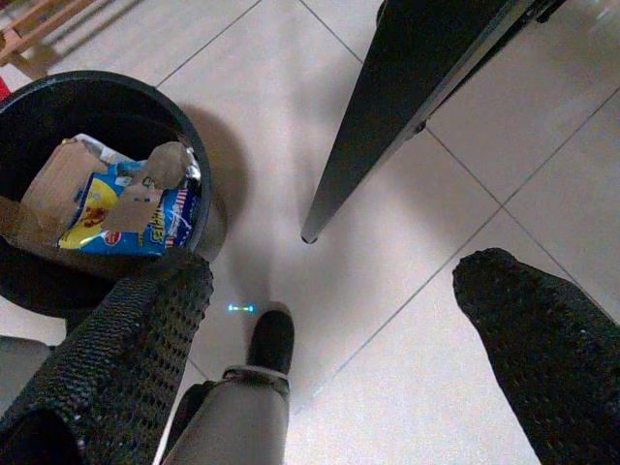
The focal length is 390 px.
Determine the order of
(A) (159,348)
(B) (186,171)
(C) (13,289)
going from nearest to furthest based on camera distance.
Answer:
(A) (159,348) → (C) (13,289) → (B) (186,171)

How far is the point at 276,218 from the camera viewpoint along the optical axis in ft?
2.045

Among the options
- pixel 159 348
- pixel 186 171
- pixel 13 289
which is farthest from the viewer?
pixel 186 171

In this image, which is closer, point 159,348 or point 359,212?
point 159,348

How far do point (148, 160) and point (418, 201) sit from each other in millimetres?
421

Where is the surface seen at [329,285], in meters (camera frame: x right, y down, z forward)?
(0.031, 0.091, 0.621)

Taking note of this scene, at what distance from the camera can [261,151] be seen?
638mm

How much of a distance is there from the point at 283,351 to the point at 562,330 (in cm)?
54.2

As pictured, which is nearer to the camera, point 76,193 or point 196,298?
point 196,298

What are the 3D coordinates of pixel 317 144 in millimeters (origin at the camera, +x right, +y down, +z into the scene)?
(11, -135, 638)

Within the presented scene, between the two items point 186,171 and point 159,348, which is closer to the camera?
point 159,348

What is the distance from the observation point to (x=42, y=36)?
0.626 metres

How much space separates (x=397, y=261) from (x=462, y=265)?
21.08 inches

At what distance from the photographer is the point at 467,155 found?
0.654 metres

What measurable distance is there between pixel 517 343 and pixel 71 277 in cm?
53.4

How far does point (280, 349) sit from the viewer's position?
0.574 metres

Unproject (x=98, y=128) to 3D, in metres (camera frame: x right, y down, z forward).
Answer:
(-0.290, -0.136, 0.533)

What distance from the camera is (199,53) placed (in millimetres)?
660

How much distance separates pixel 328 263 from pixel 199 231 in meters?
0.246

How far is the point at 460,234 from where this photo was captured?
25.15 inches

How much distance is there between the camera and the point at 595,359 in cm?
6.0

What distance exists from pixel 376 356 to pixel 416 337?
0.070m

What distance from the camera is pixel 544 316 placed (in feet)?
0.234
